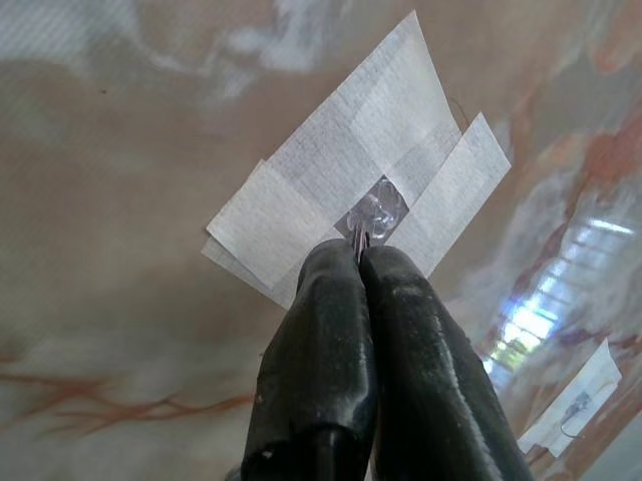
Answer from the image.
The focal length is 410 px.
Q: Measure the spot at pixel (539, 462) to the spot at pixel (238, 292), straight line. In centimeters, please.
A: 38.6 cm
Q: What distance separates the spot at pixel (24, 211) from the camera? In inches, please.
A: 3.7 in
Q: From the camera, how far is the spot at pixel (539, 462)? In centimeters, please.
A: 37.2 cm
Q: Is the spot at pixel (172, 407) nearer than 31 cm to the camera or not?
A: yes
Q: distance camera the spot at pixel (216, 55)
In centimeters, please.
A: 10.1 cm
